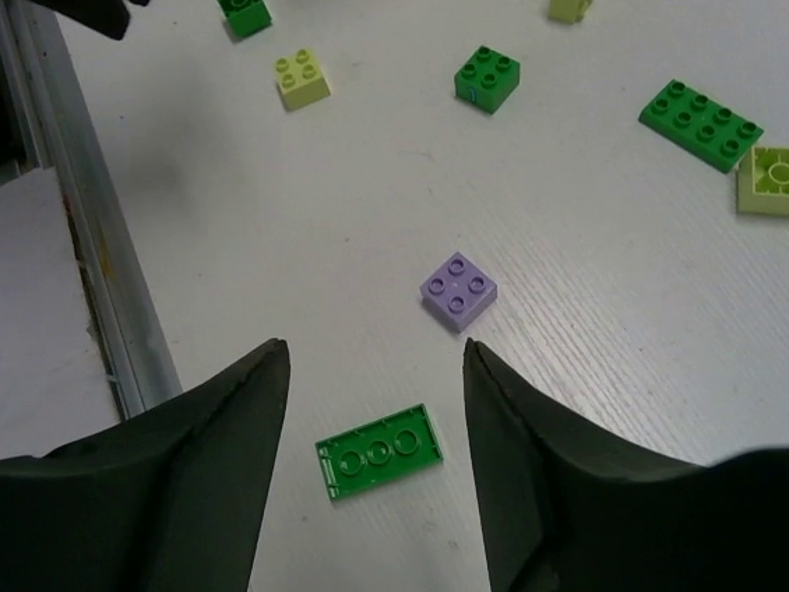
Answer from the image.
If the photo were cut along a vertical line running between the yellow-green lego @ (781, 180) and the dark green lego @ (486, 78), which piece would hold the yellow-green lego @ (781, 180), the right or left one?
right

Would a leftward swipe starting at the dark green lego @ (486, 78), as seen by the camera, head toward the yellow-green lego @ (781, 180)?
no

